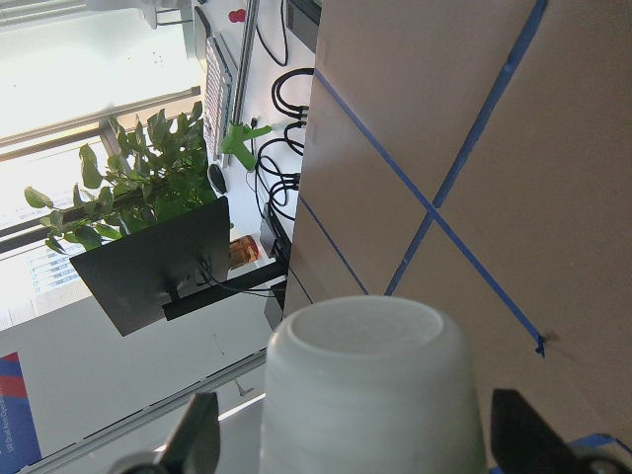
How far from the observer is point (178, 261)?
1.030m

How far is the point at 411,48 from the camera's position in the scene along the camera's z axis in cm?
40.2

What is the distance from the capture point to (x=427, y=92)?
15.94 inches

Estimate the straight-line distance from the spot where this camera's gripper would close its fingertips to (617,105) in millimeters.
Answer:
238

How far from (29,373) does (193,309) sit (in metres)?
1.698

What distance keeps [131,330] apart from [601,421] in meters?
1.100

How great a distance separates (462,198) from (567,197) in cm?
10.5

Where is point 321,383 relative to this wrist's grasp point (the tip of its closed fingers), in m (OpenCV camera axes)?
(-0.011, -0.016, -0.031)

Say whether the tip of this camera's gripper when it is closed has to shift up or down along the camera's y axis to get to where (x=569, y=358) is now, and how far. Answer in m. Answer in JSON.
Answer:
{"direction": "down", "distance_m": 0.042}

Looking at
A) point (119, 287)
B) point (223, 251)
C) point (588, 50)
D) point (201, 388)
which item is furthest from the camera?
point (201, 388)

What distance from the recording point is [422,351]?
0.133m

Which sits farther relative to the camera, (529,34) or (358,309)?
(529,34)

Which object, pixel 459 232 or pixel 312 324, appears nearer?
pixel 312 324

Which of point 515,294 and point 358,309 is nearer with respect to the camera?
point 358,309

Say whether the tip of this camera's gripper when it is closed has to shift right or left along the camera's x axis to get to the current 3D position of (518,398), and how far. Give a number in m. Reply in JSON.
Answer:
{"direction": "right", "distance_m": 0.048}

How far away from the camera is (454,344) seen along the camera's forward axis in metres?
0.136

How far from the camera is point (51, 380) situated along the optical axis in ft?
7.414

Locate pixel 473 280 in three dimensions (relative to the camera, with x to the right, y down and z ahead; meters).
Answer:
(0.151, 0.043, 0.445)

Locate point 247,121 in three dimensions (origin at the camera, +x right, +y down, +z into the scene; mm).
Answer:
(-171, -278, 1109)

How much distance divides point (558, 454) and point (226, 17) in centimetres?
100.2

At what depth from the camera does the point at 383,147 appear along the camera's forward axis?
1.626 ft

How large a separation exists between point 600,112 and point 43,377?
262.3cm

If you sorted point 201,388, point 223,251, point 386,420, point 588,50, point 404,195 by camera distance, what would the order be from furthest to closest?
point 201,388, point 223,251, point 404,195, point 588,50, point 386,420

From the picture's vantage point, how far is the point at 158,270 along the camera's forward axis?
101.1cm

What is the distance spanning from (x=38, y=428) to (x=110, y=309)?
1562 millimetres

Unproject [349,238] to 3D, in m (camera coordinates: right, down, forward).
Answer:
(0.044, 0.002, 0.655)

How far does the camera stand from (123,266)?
93.1 cm
